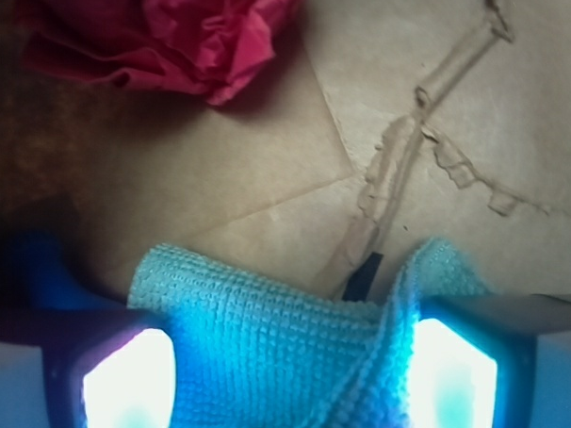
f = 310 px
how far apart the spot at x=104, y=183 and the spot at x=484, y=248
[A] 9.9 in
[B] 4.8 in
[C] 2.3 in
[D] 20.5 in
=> B
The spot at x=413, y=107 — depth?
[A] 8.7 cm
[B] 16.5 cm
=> A
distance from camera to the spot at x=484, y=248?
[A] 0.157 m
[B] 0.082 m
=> B
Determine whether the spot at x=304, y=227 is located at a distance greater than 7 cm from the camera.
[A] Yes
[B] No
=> A
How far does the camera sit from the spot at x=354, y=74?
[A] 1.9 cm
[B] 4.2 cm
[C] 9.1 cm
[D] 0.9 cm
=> C
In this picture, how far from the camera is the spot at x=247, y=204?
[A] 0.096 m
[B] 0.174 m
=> A
